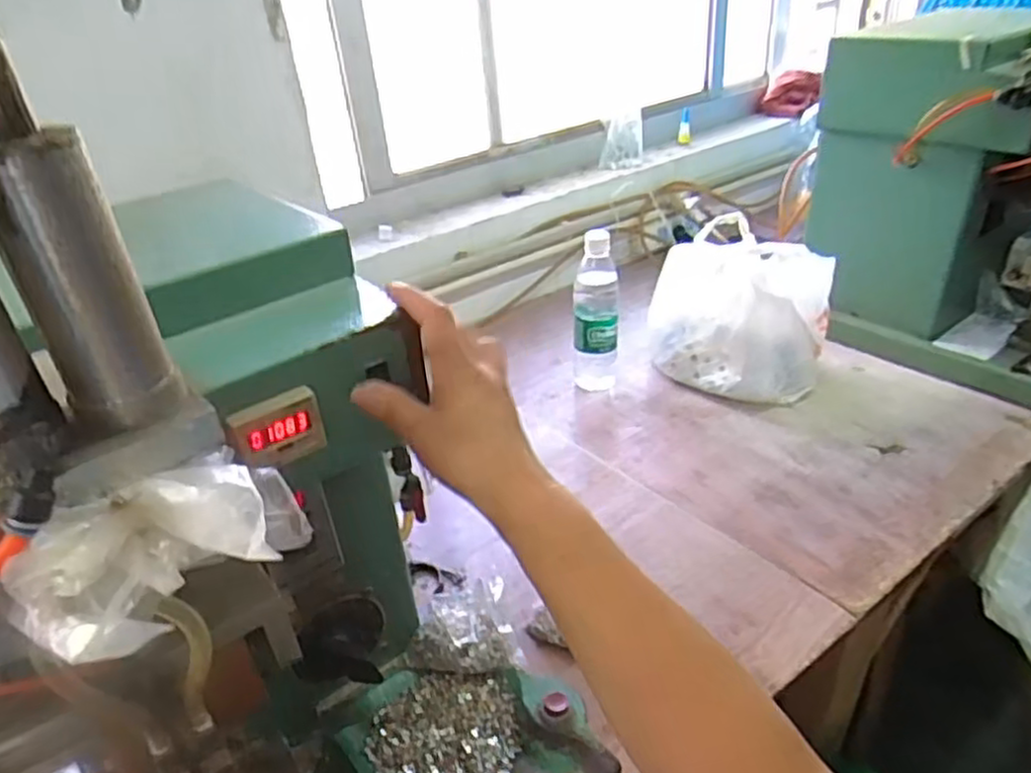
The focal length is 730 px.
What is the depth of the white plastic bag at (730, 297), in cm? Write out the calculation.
Edge pixels: (740, 212), (740, 402)
Physical size ≈ 26.3 cm
Size in pixels = 402 − 212 = 190 px
Depth = focal length × physical size / size in pixels = 730 × 26.3 / 190 = 101.0 cm
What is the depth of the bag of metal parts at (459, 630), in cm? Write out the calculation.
Edge pixels: (411, 650), (520, 650)
Physical size ≈ 9.3 cm
Size in pixels = 520 − 411 = 109 px
Depth = focal length × physical size / size in pixels = 730 × 9.3 / 109 = 62.3 cm
